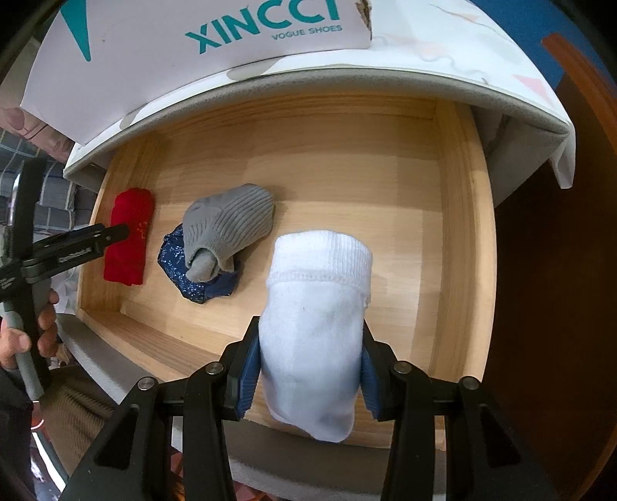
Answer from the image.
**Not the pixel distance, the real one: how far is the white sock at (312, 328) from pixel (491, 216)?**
5.1in

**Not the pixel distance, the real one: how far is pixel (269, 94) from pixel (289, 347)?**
4.6in

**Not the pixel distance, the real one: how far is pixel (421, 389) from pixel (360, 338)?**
1.4in

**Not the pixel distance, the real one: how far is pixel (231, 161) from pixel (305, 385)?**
9.8in

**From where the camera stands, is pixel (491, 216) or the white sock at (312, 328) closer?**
the white sock at (312, 328)

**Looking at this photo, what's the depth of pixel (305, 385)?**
3.4in

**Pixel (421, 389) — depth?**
2.5in

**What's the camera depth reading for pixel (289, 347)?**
3.5in

